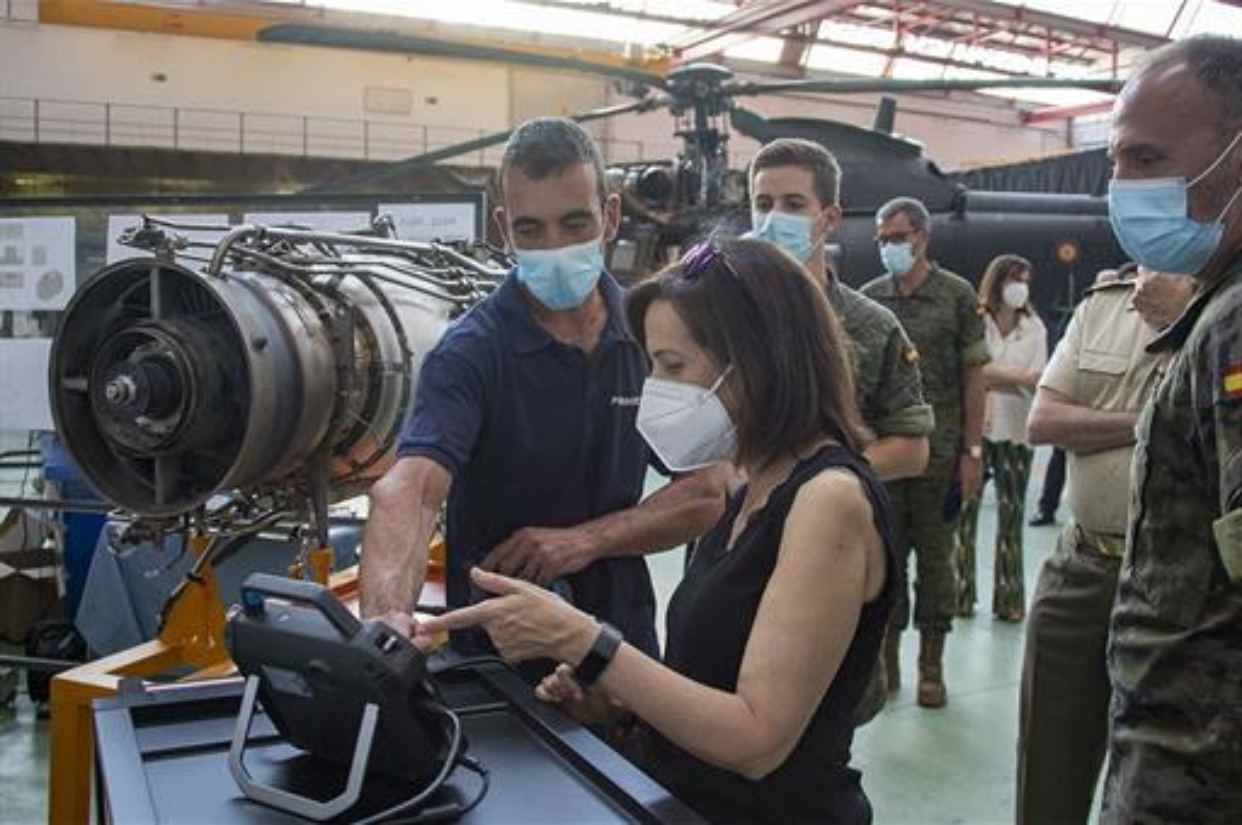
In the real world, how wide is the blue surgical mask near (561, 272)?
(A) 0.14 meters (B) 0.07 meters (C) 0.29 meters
A
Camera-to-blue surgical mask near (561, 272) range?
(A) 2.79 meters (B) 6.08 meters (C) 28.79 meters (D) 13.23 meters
A
